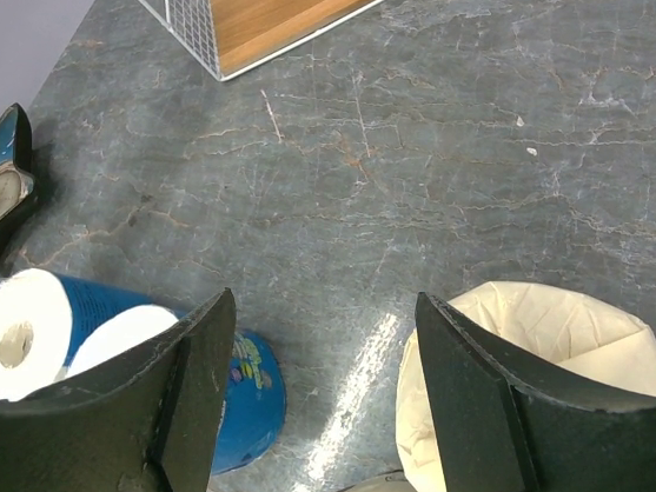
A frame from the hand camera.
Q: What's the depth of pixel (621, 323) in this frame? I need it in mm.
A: ~178mm.
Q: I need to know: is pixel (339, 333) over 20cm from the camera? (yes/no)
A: Yes.
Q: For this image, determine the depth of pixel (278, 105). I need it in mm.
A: ~430mm.
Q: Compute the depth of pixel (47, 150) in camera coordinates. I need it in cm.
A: ~55.8cm.
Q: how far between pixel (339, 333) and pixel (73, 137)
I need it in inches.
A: ~16.5in.
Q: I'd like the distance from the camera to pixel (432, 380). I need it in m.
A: ~0.130m.
